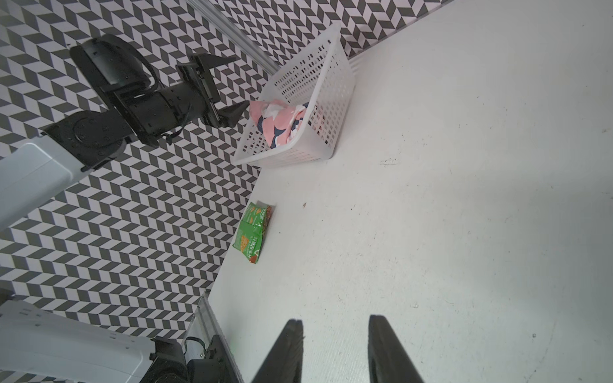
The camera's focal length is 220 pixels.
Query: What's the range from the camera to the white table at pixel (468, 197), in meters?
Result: 0.234
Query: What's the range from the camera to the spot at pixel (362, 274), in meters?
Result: 0.292
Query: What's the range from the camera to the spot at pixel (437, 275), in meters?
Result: 0.227
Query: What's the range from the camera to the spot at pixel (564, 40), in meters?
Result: 0.230
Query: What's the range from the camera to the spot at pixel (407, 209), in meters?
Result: 0.280
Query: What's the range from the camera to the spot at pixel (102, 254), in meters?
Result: 0.565
